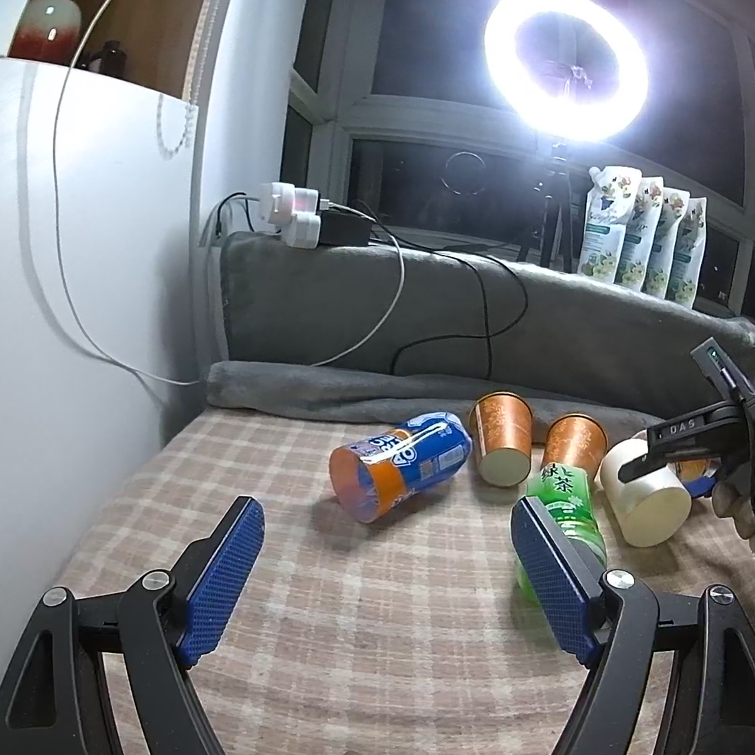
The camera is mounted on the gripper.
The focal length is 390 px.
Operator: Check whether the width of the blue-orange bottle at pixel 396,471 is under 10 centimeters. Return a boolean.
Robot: True
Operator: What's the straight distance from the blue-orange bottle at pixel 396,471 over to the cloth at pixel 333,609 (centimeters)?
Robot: 11.8 centimeters.
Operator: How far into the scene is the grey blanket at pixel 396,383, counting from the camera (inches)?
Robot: 18.2 inches.
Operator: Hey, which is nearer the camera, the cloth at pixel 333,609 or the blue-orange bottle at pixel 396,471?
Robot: The cloth.
